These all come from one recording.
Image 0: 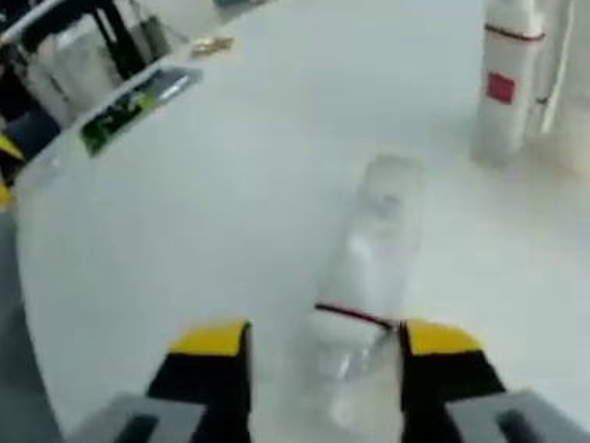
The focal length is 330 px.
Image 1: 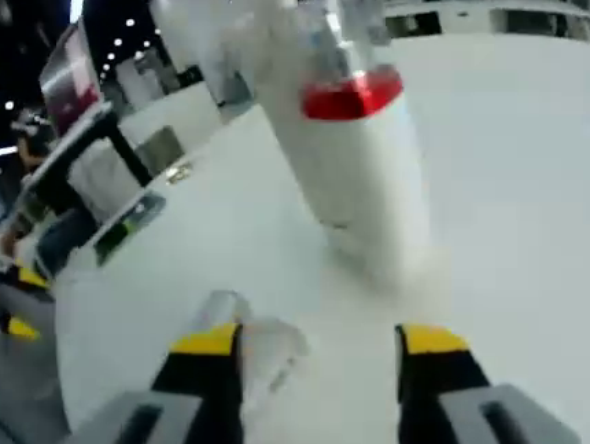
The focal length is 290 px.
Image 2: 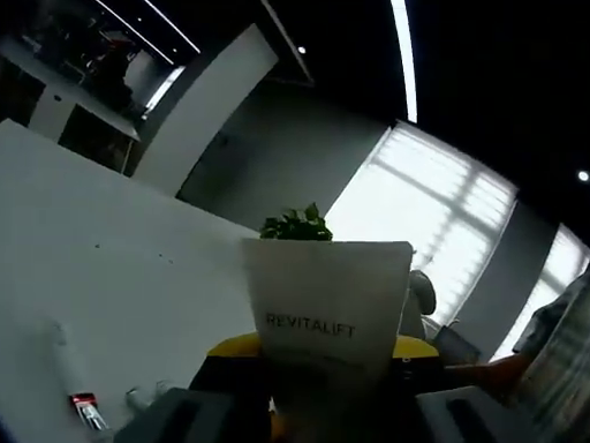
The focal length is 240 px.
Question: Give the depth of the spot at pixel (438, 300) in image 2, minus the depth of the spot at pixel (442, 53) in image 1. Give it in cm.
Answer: 153.9

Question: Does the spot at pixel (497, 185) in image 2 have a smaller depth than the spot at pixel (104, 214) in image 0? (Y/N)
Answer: N.

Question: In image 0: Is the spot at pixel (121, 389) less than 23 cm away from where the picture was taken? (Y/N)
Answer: Y.

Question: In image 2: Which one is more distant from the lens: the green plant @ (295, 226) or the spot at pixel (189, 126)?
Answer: spot at pixel (189, 126)

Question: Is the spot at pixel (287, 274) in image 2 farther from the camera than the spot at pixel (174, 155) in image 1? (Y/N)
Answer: N.

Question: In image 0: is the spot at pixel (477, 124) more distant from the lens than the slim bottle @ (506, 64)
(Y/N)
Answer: Y.

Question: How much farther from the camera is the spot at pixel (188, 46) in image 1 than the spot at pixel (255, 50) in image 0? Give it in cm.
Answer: 327.9

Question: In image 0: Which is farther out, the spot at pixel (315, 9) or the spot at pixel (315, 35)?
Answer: spot at pixel (315, 9)

